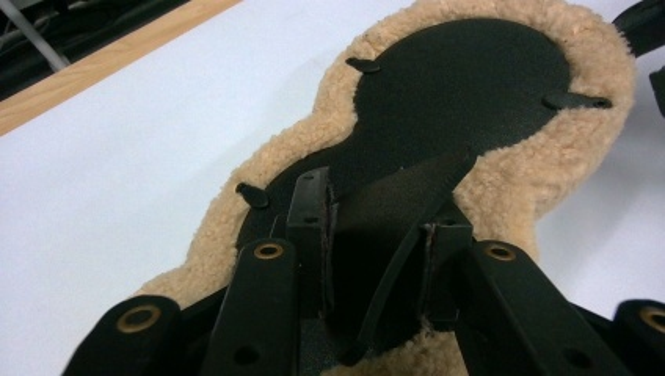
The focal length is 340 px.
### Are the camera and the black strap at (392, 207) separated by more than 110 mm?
No.

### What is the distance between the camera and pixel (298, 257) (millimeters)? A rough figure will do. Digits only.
80

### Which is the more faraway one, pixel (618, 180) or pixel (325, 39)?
pixel (325, 39)

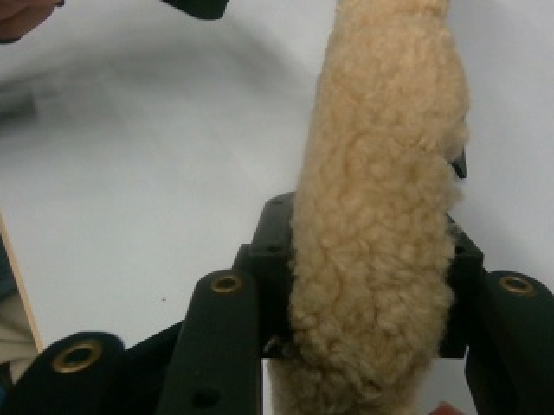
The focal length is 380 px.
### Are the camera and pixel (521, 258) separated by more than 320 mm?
No.

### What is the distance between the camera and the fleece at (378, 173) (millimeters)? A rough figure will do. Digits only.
71

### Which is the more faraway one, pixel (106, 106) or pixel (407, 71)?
pixel (106, 106)

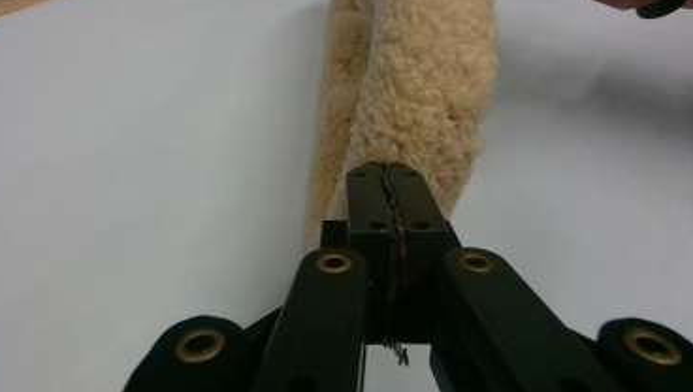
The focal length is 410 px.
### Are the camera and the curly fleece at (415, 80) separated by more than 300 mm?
No.

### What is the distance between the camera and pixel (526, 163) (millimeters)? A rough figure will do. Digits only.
238

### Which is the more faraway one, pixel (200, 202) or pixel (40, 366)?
pixel (200, 202)

